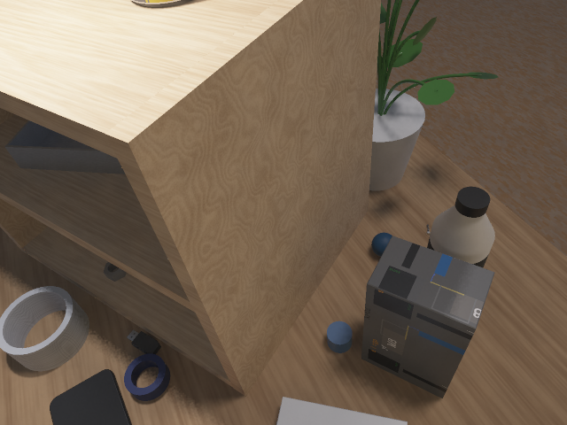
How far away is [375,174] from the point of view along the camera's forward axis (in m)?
0.651

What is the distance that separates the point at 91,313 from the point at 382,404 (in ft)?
1.266

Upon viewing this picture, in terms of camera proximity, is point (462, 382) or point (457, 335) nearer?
point (457, 335)

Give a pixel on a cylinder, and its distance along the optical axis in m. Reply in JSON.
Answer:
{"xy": [339, 336], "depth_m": 0.508}

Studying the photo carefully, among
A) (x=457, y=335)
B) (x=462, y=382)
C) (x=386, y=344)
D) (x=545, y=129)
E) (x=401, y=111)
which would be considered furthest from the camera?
(x=545, y=129)

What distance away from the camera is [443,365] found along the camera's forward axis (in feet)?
1.385

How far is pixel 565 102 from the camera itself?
225.2 cm

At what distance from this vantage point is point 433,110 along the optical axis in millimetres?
2318

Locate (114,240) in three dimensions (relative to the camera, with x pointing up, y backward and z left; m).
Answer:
(-0.026, -0.415, 0.159)

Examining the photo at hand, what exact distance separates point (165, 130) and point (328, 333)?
0.347m

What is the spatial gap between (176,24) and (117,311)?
0.402 metres

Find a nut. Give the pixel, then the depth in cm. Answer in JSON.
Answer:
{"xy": [113, 274], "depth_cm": 58.9}

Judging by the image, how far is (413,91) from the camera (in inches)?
96.24

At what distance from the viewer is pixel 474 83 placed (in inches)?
95.90

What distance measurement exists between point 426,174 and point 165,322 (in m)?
0.446

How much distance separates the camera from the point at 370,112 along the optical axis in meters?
0.518

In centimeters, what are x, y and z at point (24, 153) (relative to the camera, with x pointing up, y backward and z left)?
(6.4, -48.1, 28.3)

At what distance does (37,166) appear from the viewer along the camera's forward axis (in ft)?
1.618

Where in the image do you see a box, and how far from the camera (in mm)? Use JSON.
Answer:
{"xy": [422, 313], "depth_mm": 379}

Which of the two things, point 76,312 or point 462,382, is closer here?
point 462,382
